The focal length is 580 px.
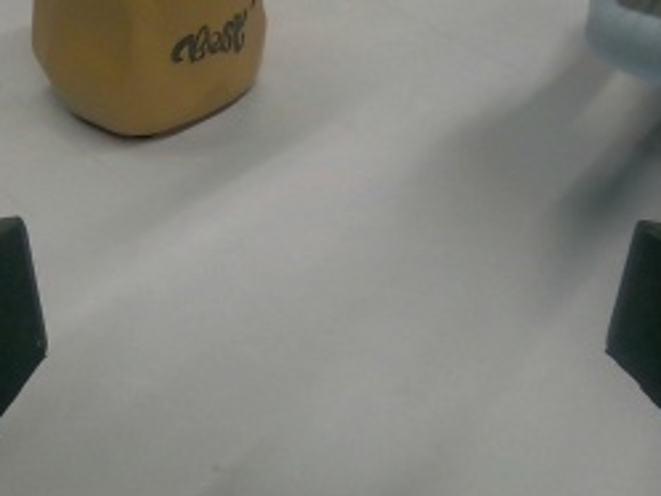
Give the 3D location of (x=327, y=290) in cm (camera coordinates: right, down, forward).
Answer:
(-0.1, 1.3, 17.2)

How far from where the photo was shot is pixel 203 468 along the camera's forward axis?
131mm

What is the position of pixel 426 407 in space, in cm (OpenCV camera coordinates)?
(2.5, 4.2, 15.1)

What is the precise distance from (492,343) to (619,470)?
0.147ft

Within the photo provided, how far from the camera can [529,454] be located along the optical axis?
146 mm

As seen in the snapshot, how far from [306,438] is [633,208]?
0.512 feet

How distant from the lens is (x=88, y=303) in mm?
155

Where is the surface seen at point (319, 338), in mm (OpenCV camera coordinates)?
(-3, 25, 160)

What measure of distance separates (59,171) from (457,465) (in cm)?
15.3

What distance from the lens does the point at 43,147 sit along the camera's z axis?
195mm

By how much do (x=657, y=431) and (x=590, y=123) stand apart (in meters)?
0.145

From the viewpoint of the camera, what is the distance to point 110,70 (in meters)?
0.183

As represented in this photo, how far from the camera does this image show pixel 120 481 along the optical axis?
12.5cm

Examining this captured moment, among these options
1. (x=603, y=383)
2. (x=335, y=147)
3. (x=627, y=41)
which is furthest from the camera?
(x=335, y=147)

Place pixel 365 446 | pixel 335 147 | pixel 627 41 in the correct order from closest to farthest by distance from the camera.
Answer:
pixel 365 446
pixel 627 41
pixel 335 147

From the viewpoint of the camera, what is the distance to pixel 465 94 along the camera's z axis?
25.6cm

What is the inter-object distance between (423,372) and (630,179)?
0.437 ft

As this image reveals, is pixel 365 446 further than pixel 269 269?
No

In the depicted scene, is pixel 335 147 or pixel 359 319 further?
pixel 335 147

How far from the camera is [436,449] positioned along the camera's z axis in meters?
0.143

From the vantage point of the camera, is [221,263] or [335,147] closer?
[221,263]

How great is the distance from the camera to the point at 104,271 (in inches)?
6.44
